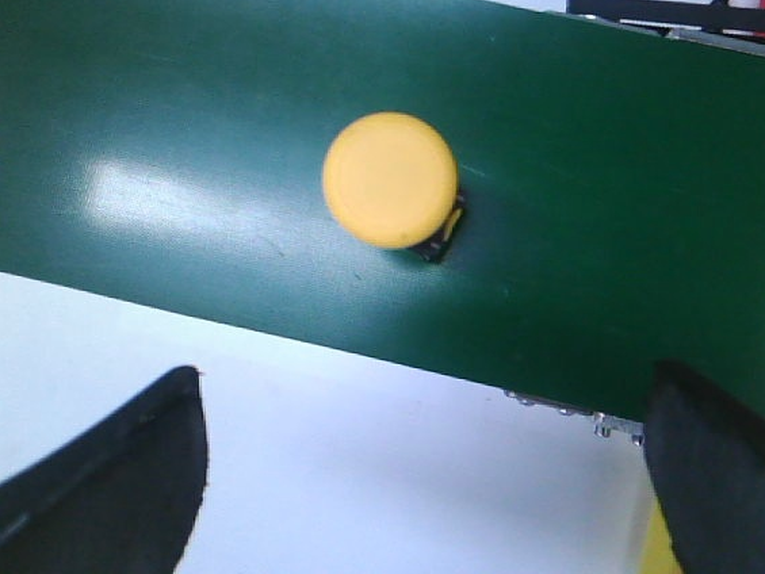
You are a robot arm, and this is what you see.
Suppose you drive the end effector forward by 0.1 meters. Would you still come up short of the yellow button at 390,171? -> No
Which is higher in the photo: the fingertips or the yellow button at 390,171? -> In the photo, the yellow button at 390,171 appears higher than the fingertips.
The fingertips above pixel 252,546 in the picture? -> Yes.
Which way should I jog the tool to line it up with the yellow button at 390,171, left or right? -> Hmm, left.
